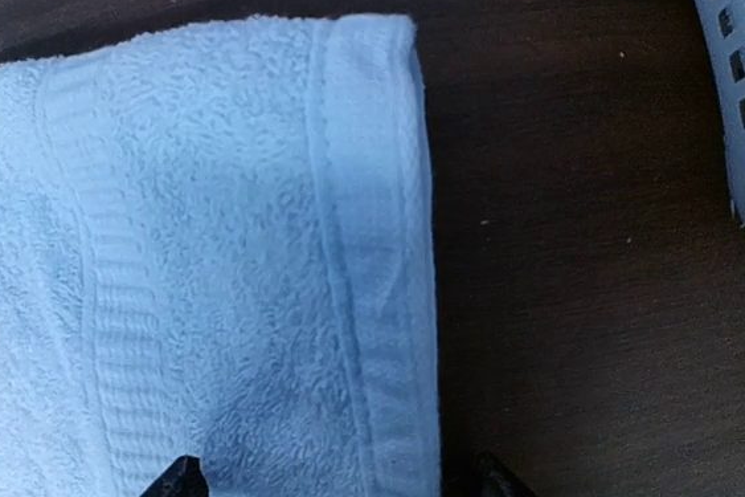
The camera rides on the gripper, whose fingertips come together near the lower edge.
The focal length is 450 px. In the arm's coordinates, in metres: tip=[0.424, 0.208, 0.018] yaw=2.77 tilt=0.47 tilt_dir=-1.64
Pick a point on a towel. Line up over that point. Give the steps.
Towel: at (164, 232)
Where the gripper would land: (335, 480)
Offset right in the picture ≈ -0.035 m
Offset up in the picture ≈ 0.057 m
Picture right, in the arm's axes = (cos(yaw), sin(yaw)) = (cos(2.77), sin(2.77)) = (-0.932, 0.363)
Picture up, in the arm's axes = (-sin(yaw), cos(yaw)) = (-0.363, -0.932)
Move = offset right · picture right + offset up · picture up = -0.035 · (-0.932, 0.363) + 0.057 · (-0.363, -0.932) = (0.012, -0.066) m
Goal = tip + move = (0.424, 0.208) + (0.012, -0.066) = (0.436, 0.142) m
Length of the move = √(0.012² + (-0.066)²) = 0.067 m
Lined up to begin with (within 0.02 m)? 0.067 ≥ 0.02, so no
